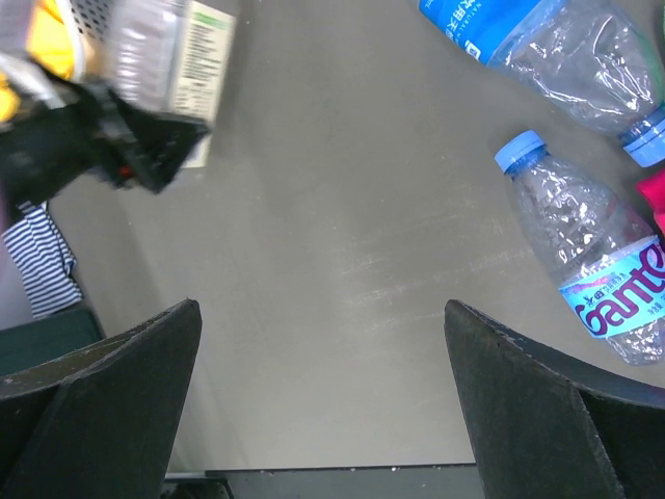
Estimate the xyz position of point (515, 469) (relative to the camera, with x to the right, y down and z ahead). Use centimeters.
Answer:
(4.2, 5.0, 9.3)

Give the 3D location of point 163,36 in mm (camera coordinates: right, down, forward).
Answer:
(-148, -189, 353)

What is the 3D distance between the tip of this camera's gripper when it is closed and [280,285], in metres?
0.309

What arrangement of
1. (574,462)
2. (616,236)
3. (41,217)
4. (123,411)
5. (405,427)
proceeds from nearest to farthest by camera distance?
(574,462), (123,411), (616,236), (405,427), (41,217)

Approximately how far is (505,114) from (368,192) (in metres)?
0.130

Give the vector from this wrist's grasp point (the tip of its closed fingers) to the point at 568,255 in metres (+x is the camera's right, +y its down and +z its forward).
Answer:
(0.154, -0.019, 0.108)

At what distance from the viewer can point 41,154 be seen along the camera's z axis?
0.929 ft

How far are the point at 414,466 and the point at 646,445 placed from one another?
0.413 m

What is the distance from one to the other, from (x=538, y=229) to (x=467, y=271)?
0.260 feet

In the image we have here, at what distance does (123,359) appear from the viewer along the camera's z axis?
0.092 metres

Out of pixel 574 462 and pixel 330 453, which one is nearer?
pixel 574 462

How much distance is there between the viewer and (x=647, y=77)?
0.749 ft

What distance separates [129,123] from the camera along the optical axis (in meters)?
0.303

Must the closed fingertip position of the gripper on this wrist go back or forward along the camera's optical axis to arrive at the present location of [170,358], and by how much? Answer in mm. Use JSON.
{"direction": "back", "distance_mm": 29}

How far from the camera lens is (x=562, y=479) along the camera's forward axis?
0.075 meters

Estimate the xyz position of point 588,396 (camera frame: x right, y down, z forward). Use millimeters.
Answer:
(43, 24, 68)

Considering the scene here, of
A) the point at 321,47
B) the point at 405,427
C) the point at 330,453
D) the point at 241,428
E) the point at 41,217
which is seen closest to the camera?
the point at 321,47

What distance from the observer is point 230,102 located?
432 millimetres

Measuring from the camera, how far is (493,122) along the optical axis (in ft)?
1.018

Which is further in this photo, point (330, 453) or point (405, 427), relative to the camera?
point (330, 453)

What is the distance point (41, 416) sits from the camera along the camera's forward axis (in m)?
0.066

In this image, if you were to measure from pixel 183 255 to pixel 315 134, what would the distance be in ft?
0.817

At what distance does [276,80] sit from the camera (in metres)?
0.397

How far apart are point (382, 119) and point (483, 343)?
11.01 inches

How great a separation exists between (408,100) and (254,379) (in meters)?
0.369

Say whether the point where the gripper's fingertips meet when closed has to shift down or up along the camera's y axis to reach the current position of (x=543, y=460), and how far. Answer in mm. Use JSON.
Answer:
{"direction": "down", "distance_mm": 21}

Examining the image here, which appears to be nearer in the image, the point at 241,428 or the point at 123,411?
the point at 123,411
